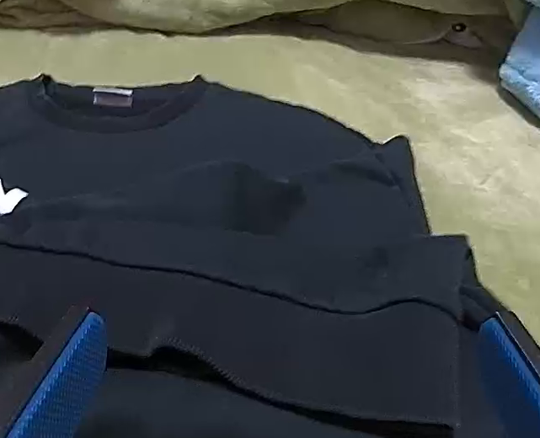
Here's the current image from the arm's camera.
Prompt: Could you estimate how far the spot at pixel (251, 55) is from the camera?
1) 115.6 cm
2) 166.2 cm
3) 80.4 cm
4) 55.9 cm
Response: 4

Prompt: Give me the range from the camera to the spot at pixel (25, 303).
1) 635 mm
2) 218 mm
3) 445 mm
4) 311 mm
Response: 2

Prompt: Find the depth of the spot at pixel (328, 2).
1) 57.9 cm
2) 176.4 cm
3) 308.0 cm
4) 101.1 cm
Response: 1

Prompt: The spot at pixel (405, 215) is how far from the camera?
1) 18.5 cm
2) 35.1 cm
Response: 2

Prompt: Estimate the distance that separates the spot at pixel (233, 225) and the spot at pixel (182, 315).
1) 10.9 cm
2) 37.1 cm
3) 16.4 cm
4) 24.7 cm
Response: 1

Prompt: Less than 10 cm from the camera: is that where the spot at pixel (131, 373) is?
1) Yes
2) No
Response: 2

